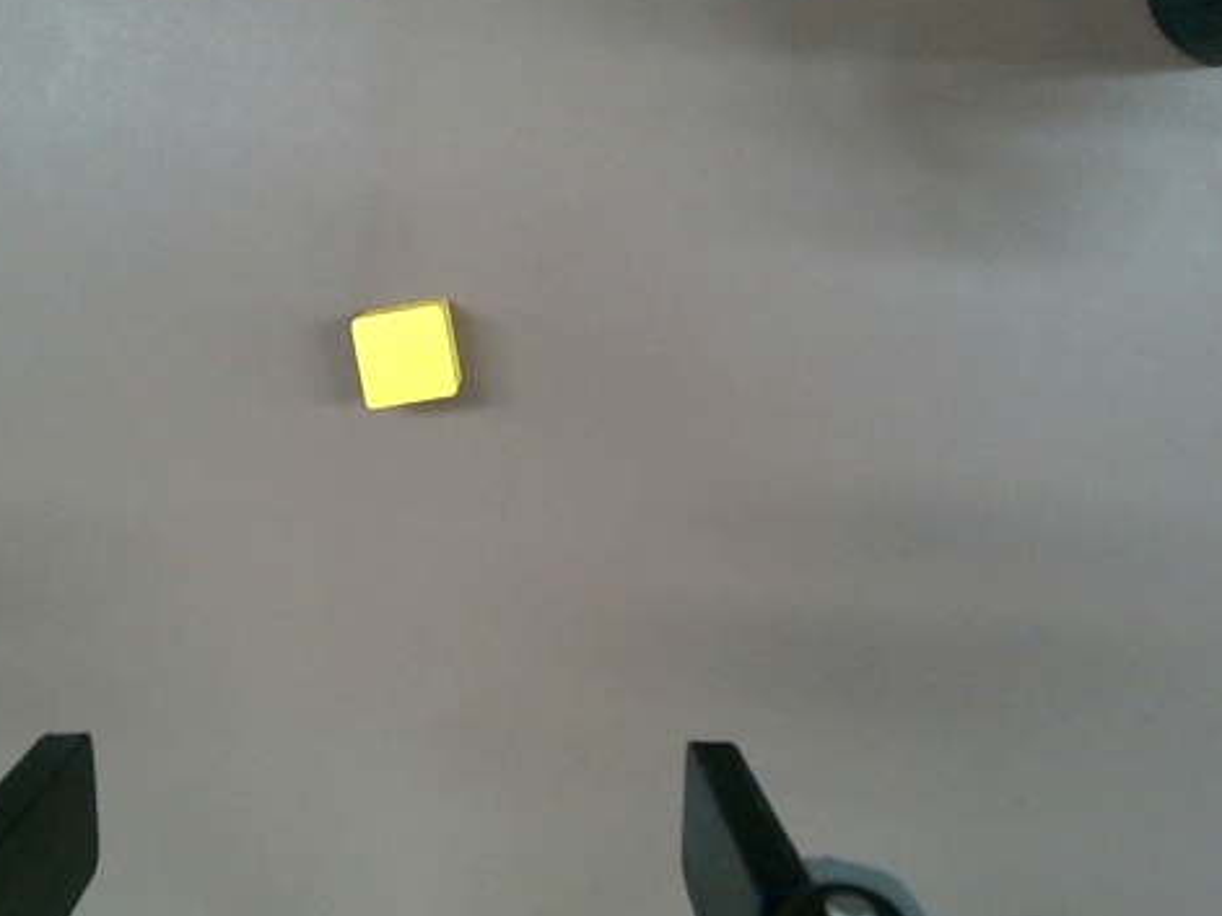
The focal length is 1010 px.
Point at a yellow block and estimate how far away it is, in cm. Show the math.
Location: (403, 343)
Edge pixels: (359, 362), (454, 347)
Size in the image = √((454 − 359)² + (362 − 347)²) = 96 px
Physical size ≈ 5.1 cm
Distance = focal length × physical size / size in the image = 1010 × 5.1 / 96 = 53.7 cm
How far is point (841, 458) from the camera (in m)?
0.576
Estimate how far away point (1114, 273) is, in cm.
55.1
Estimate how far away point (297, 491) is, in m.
0.598
